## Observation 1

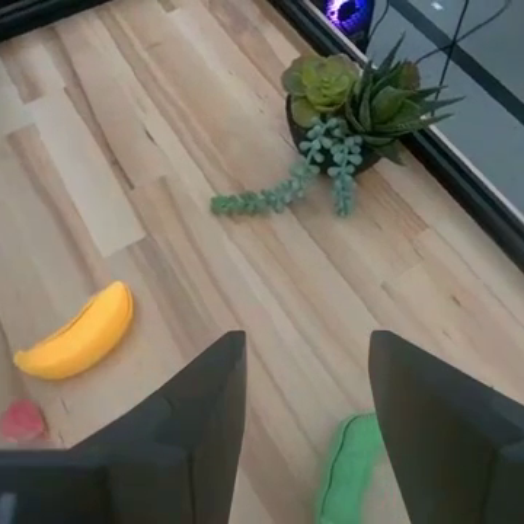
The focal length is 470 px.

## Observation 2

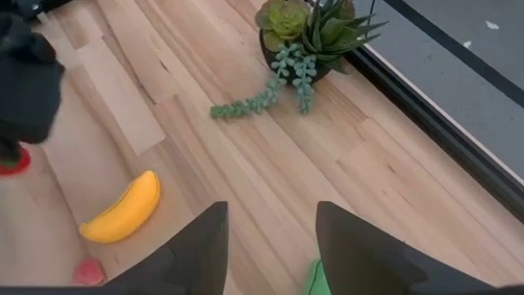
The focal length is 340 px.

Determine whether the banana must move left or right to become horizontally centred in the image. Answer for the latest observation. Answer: right
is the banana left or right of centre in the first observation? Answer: left
